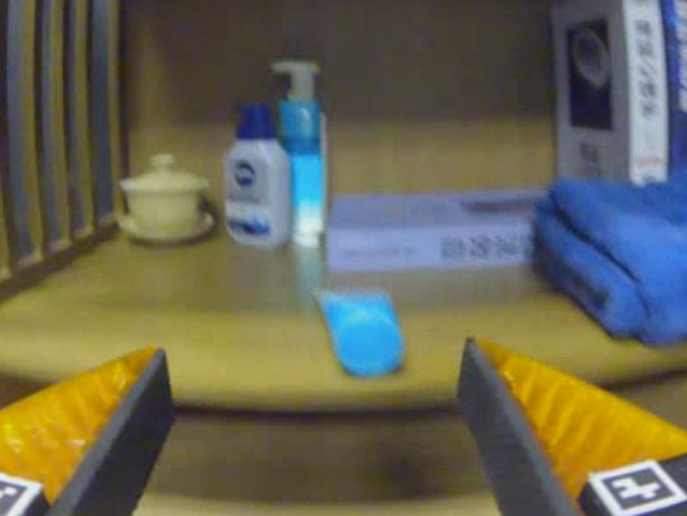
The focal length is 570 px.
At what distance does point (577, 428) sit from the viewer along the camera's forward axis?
0.111m

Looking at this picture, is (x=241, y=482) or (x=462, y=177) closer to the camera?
(x=241, y=482)

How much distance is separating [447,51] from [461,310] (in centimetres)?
33.9

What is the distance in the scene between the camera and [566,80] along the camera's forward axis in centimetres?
50.6

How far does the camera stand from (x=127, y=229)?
0.505 m

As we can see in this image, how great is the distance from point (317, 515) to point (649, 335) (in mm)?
216

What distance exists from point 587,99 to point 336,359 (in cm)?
36.5

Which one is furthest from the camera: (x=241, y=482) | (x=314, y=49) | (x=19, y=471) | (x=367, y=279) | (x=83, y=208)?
(x=314, y=49)

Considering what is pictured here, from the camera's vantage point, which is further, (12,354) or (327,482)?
(327,482)

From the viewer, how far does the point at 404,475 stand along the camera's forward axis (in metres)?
0.344

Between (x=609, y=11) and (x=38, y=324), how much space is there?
0.493 m

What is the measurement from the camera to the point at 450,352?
0.287 metres

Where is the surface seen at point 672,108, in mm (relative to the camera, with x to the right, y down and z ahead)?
(263, -121, 380)

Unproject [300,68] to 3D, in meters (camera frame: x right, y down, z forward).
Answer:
(-0.041, -0.203, 0.503)

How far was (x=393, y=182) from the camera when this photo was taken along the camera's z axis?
57.9 centimetres

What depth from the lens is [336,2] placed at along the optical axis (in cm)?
51.9

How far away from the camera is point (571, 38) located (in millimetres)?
472

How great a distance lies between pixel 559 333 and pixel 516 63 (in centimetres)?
37.3

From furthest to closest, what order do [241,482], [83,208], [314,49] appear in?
[314,49] > [83,208] > [241,482]

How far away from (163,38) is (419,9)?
27.3 cm

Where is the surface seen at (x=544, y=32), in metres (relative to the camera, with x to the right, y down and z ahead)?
(0.217, -0.264, 0.528)

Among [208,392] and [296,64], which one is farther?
[296,64]

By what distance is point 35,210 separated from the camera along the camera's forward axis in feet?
1.256
